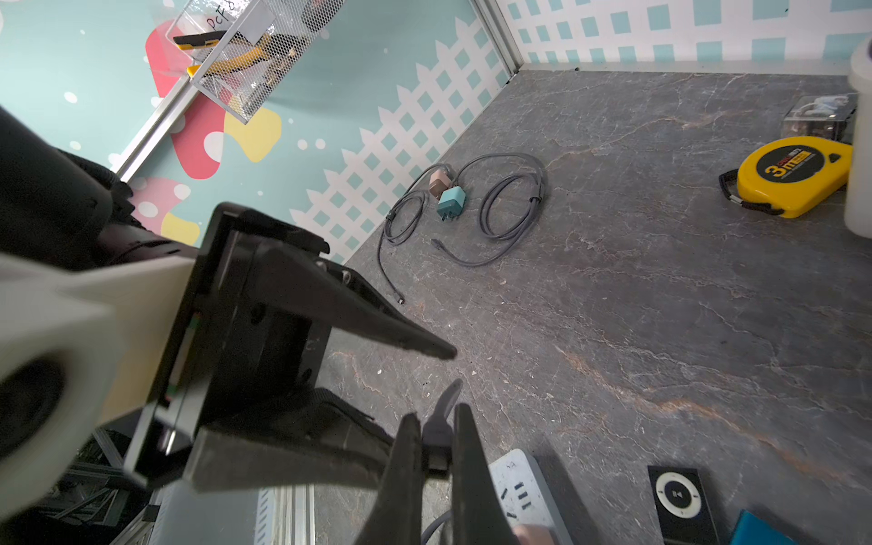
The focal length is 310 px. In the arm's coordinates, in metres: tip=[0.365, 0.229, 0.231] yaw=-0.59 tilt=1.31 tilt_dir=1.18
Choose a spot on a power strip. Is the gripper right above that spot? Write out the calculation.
Power strip: pixel (525, 496)
Where the gripper would land: (612, 526)
Error right in the image ≈ -0.051 m
Error up in the image ≈ 0.017 m
Image right, in the arm's axes = (cos(yaw), sin(yaw)) = (cos(-0.59), sin(-0.59)) = (0.831, -0.556)
Image up, in the arm's axes = (-sin(yaw), cos(yaw)) = (0.556, 0.831)
Move = error right × image right + error up × image up = -0.051 × (0.831, -0.556) + 0.017 × (0.556, 0.831) = (-0.033, 0.042) m
New position = tip + move = (0.365, 0.229) + (-0.033, 0.042) = (0.332, 0.271) m
Length of the move = √((-0.033)² + 0.042²) = 0.053 m
Lined up (within 0.02 m)? 0.053 ≥ 0.02, so no
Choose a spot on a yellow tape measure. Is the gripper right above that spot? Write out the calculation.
Yellow tape measure: pixel (776, 194)
Where the gripper would land: (612, 526)
Error right in the image ≈ 0.195 m
Error up in the image ≈ 0.172 m
Image right, in the arm's axes = (cos(yaw), sin(yaw)) = (cos(-0.59), sin(-0.59)) = (0.831, -0.556)
Image up, in the arm's axes = (-sin(yaw), cos(yaw)) = (0.556, 0.831)
Move = error right × image right + error up × image up = 0.195 × (0.831, -0.556) + 0.172 × (0.556, 0.831) = (0.258, 0.035) m
New position = tip + move = (0.365, 0.229) + (0.258, 0.035) = (0.623, 0.264) m
Length of the move = √(0.258² + 0.035²) = 0.260 m
Lined up (within 0.02 m)? 0.260 ≥ 0.02, so no
